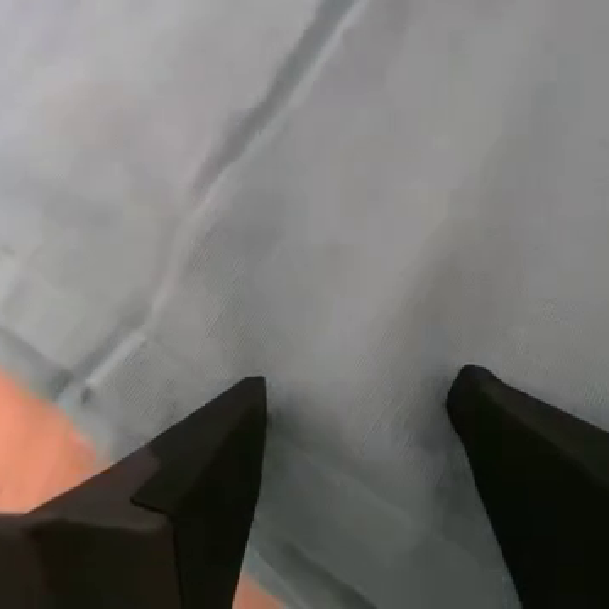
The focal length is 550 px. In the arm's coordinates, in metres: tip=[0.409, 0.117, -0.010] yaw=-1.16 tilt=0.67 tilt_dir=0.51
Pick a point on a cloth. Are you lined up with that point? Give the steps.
Cloth: pixel (334, 195)
Where the gripper would land if lowered straight down: (367, 406)
Offset right in the image ≈ -0.006 m
Offset up in the image ≈ 0.044 m
Image right, in the arm's axes = (cos(yaw), sin(yaw)) = (cos(-1.16), sin(-1.16)) = (0.399, -0.917)
Image up, in the arm's axes = (-sin(yaw), cos(yaw)) = (0.917, 0.399)
Move = offset right × image right + offset up × image up = -0.006 × (0.399, -0.917) + 0.044 × (0.917, 0.399) = (0.038, 0.023) m
Target = tip + move = (0.409, 0.117) + (0.038, 0.023) = (0.447, 0.140) m
Length of the move = √(0.038² + 0.023²) = 0.044 m
Lined up (within 0.02 m)? 0.044 ≥ 0.02, so no
